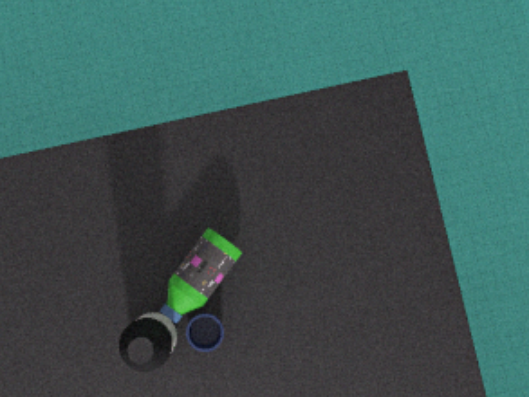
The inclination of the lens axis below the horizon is 83°.
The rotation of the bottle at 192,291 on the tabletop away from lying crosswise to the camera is 54°.
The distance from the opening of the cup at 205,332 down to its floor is 4 centimeters.
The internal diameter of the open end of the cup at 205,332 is 5 centimeters.
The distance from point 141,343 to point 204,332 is 22 centimeters.
